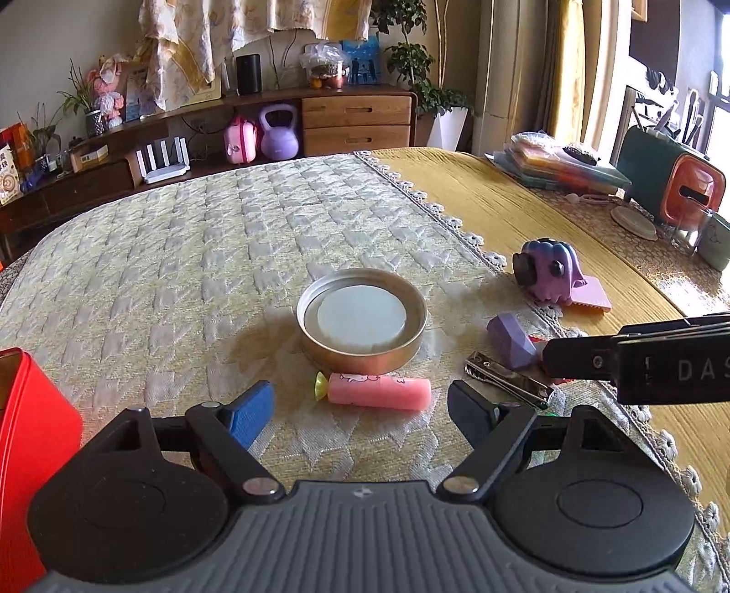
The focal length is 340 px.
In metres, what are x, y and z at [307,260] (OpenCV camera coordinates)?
(-0.044, -0.036, 0.276)

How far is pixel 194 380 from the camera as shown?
183 millimetres

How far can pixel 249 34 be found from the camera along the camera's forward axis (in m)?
1.14

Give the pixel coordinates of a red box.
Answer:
[32,447]

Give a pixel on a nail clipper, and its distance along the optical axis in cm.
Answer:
[507, 380], 17.9 cm

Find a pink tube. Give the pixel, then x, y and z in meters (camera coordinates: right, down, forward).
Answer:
[379,391], at (0.009, 0.044, 0.167)

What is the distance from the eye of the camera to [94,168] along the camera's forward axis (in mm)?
1138

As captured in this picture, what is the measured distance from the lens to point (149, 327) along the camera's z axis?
215mm

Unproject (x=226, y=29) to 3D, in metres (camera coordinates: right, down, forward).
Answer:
(-0.609, -1.240, 1.080)

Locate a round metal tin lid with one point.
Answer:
(362, 319)

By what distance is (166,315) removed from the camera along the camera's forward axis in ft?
0.74

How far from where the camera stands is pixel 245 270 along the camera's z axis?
0.27 m

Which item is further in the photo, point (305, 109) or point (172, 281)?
point (305, 109)

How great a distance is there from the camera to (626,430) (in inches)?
5.93

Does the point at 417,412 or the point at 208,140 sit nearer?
the point at 417,412

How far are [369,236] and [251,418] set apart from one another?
22.0cm

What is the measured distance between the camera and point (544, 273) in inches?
8.44

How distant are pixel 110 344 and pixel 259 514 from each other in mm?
226

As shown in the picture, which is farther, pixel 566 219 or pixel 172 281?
pixel 566 219

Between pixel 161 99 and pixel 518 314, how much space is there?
1.75 meters

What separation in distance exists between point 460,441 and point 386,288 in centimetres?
10.5

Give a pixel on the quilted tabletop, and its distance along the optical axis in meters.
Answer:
(183,256), 0.283 meters
